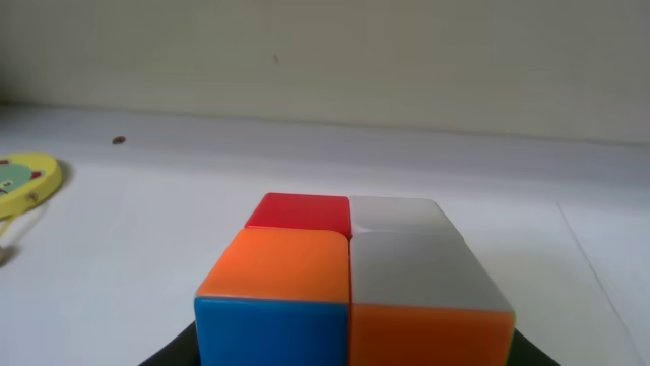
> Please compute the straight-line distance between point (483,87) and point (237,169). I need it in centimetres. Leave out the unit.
16
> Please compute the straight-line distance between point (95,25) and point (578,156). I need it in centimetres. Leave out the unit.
32
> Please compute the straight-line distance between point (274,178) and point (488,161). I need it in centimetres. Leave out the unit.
14
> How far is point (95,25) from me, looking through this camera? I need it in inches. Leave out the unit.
8
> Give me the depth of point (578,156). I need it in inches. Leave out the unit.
9
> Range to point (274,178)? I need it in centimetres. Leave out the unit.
19
